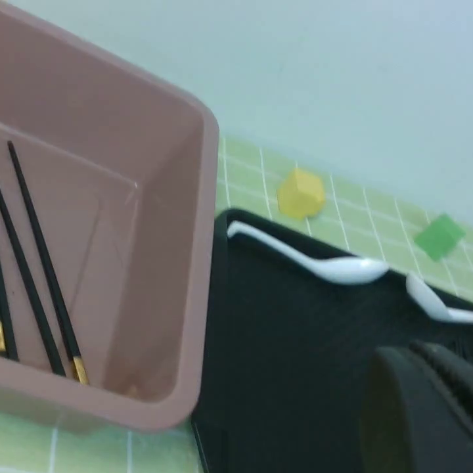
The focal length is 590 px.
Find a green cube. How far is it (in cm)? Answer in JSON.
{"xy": [442, 235], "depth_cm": 68.4}
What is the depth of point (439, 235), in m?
0.69
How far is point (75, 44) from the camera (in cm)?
46.2
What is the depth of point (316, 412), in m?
0.46
